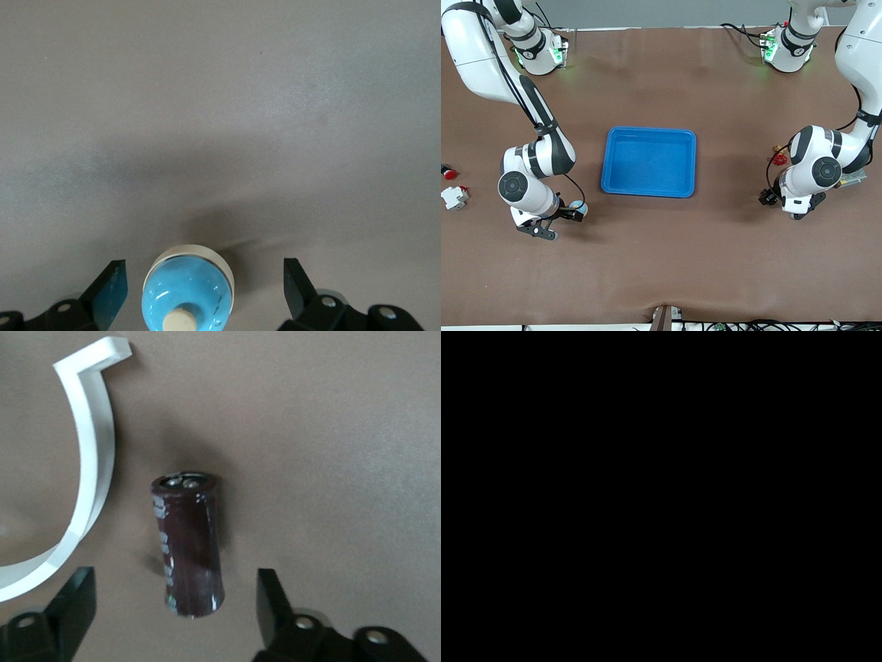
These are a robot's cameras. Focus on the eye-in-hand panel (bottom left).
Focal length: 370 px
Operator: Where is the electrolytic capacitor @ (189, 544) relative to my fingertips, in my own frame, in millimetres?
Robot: 7 right, 27 up and 10 back
